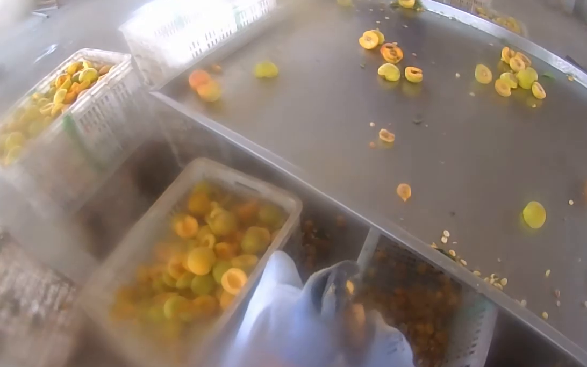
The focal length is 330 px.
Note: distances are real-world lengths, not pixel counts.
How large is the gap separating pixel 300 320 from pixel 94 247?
3.433 feet

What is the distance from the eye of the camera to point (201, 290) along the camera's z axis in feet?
2.389

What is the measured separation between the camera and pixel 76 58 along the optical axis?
3.048 feet

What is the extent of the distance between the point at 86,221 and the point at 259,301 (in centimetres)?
76.5

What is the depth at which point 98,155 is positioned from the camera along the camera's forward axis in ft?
2.827

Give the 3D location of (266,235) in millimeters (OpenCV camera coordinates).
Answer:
(-66, 128, 799)

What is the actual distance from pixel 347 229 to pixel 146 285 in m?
0.643

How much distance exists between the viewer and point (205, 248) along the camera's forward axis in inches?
28.78

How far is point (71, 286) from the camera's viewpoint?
2.636ft

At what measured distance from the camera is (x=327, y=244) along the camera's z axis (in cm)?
101.9

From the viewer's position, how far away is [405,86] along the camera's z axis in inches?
33.61

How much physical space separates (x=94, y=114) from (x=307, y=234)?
0.739 meters

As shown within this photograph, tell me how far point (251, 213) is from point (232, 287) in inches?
8.99

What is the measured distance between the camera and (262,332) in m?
0.462

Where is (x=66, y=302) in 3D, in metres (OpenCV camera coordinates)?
(-0.678, 0.374, 0.782)

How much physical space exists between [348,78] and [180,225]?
61.5 centimetres

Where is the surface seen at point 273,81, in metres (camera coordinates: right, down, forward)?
(-0.051, -0.286, 0.892)

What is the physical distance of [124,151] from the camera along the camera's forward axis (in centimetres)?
93.6
